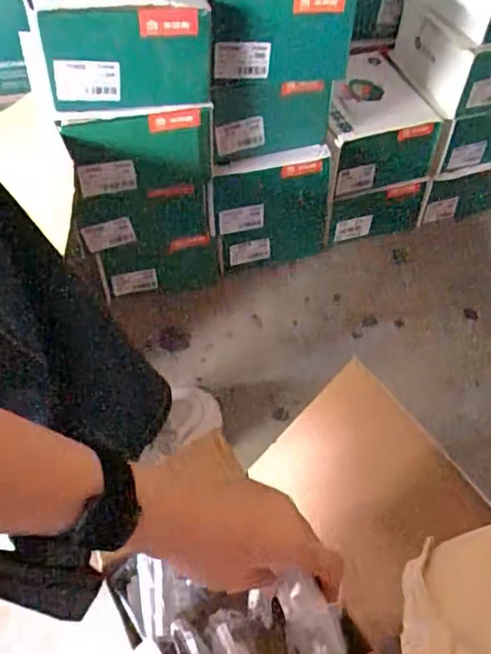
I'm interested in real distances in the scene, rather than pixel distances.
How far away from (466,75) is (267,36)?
0.32 metres

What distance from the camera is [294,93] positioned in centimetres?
71.6

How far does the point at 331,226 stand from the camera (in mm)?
887

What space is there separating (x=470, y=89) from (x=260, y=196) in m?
0.32

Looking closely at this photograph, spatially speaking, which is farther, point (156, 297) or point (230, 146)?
point (156, 297)

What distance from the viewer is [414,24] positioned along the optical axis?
0.87 m

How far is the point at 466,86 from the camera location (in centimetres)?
79.4

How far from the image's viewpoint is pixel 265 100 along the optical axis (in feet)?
2.34

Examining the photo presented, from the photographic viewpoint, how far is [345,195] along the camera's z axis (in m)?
0.86

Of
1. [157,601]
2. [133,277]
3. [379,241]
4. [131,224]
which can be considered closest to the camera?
[157,601]

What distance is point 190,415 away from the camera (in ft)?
2.29

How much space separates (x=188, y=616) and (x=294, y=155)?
1.733ft

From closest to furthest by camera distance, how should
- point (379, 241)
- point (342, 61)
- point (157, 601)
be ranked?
point (157, 601), point (342, 61), point (379, 241)

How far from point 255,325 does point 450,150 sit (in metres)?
0.39

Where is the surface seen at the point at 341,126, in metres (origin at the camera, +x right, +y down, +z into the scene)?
(0.129, -0.268, 0.801)

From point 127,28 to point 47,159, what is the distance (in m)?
0.32

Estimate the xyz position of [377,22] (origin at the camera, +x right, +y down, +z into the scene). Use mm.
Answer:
(202, -465, 905)

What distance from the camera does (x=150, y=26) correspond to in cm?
57.0

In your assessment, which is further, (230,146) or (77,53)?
(230,146)

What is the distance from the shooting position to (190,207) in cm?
77.0

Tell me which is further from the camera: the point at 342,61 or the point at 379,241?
the point at 379,241

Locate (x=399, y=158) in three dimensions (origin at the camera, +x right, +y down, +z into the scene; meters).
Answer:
(0.220, -0.240, 0.846)

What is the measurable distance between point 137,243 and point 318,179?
250mm
